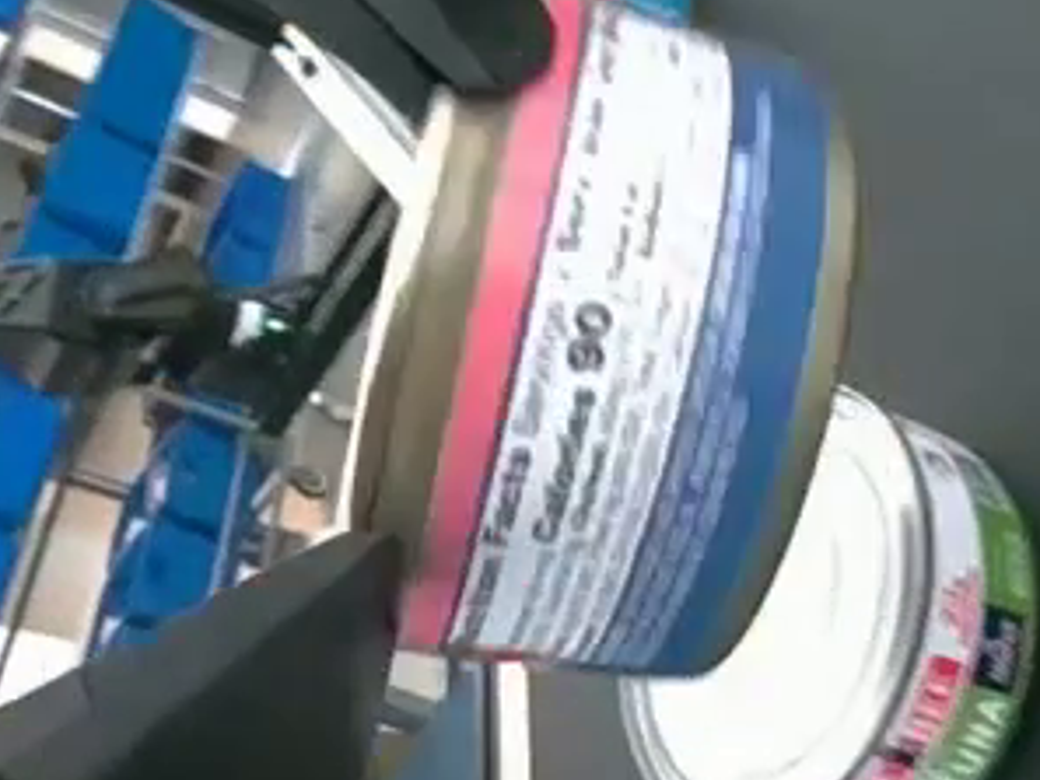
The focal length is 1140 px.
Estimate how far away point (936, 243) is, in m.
0.255
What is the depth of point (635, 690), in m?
0.238
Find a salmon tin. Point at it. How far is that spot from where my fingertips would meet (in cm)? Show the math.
Where the fingertips would meet: pixel (766, 579), depth ≈ 10.9 cm
Salmon tin: pixel (628, 344), depth ≈ 10.7 cm
Ahead = object depth - fingertip depth = 10.7 - 10.9 = -0.2 cm
Right of the fingertips ≈ -1.3 cm
Down from the fingertips ≈ -2.2 cm
Distance = sqrt(ahead^2 + right^2 + down^2) = sqrt((-0.2)^2 + (-1.3)^2 + (-2.2)^2) = 2.6 cm
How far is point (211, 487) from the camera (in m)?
3.360
